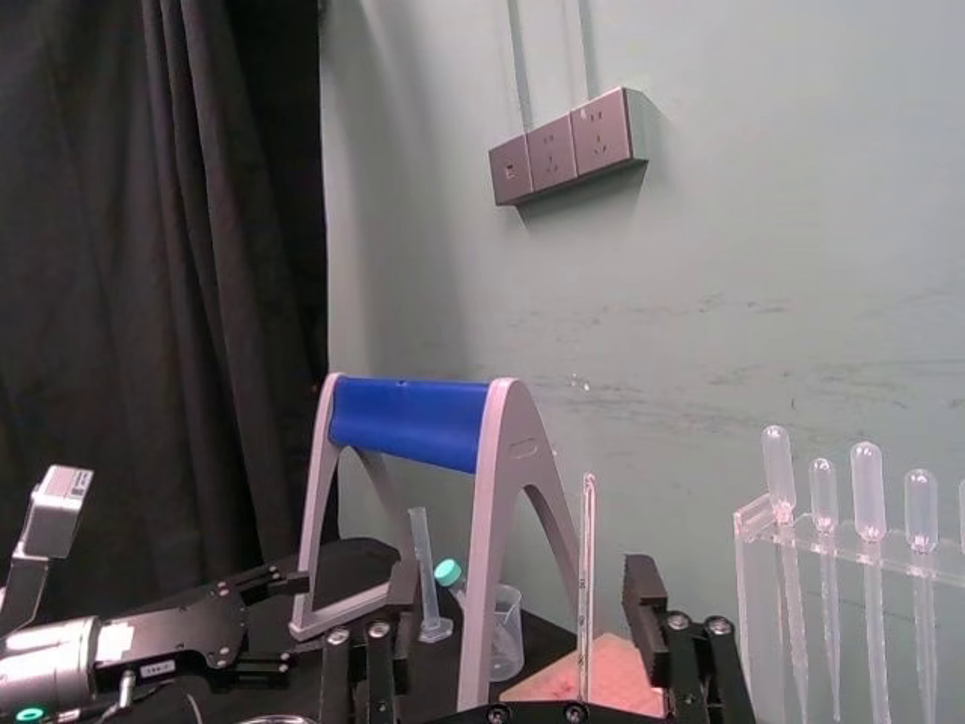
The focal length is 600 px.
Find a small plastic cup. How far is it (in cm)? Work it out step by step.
Position in the image: (507, 632)
Edges: (507, 585), (507, 679)
Apparent size = 679 - 585 = 94 px
Actual size ≈ 8.1 cm
Depth = focal length × actual size / apparent size = 600 × 8.1 / 94 = 51.7 cm
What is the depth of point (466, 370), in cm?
111.7
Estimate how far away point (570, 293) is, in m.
0.885
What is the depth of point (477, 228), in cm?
103.1
